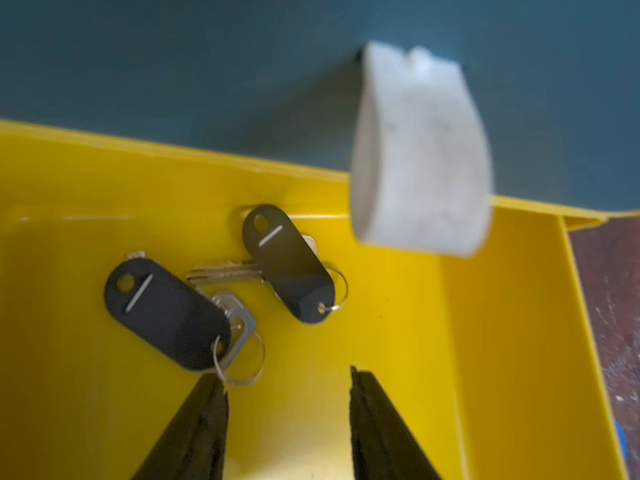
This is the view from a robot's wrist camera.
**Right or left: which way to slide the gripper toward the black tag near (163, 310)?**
left

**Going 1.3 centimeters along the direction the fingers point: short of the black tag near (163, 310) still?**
yes

